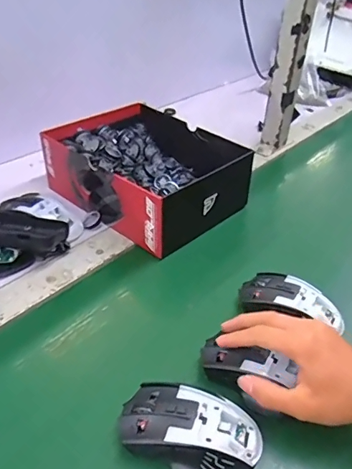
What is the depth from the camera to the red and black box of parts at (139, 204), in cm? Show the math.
Edge pixels: (40, 132), (234, 213)
Real size across the line of sight ≈ 30.4 cm
Size in pixels = √((234 - 40)² + (213 - 132)²) = 210 px
Focal length ≈ 440 px
Depth = focal length × real size / size in pixels = 440 × 30.4 / 210 = 63.7 cm
